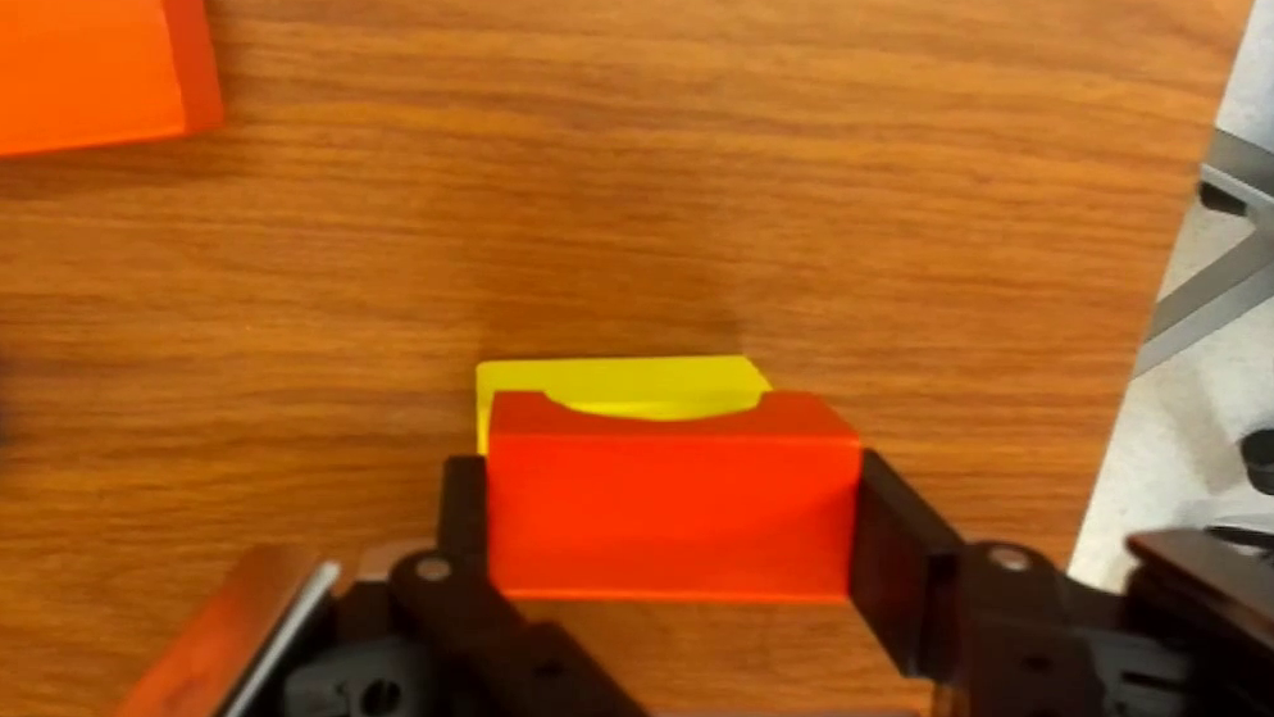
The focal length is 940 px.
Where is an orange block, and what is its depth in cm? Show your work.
Position in the image: (644, 508)
Endpoints: (674, 421), (674, 598)
Apparent size = 598 - 421 = 177 px
True size: about 3.0 cm
Distance from the camera = focal length * true size / apparent size = 940 * 3.0 / 177 = 15.9 cm
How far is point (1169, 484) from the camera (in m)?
1.116
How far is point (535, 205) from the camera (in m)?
0.198
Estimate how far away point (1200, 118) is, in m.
0.198
